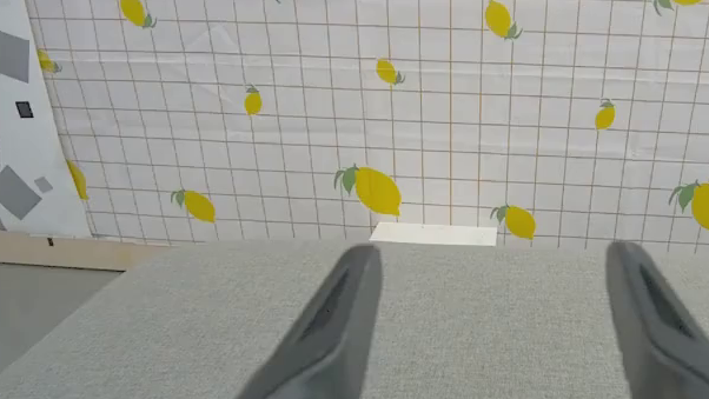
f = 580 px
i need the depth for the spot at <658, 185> 35.9 in
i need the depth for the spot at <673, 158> 35.0 in
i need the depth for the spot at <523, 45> 35.0 in
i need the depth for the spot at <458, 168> 39.4 in
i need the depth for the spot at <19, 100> 45.8 in
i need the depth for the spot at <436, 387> 13.0 in
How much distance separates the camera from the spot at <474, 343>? 14.3 in
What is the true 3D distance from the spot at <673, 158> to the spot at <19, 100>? 45.7 in
